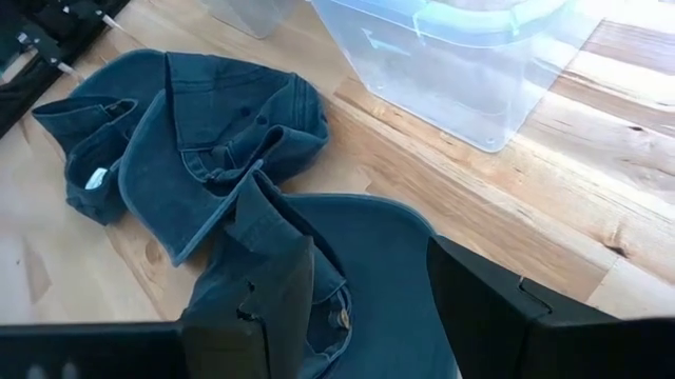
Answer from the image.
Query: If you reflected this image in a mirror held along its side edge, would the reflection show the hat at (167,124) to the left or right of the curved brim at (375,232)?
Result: right
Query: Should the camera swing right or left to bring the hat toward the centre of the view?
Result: left
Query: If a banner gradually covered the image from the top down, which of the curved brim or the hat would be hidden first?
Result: the hat
